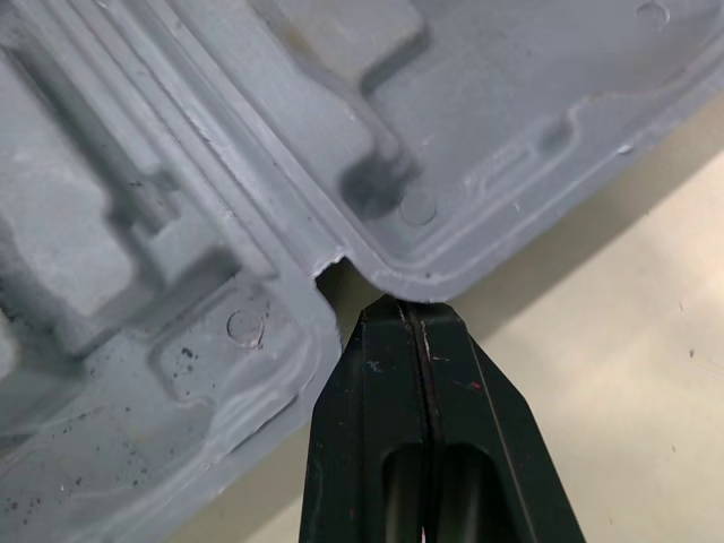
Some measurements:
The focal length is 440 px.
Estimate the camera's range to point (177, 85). 0.090 metres
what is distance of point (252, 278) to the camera 0.094 metres
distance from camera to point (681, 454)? 0.097 metres
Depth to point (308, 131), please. 0.090 metres
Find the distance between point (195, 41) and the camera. 0.093 metres
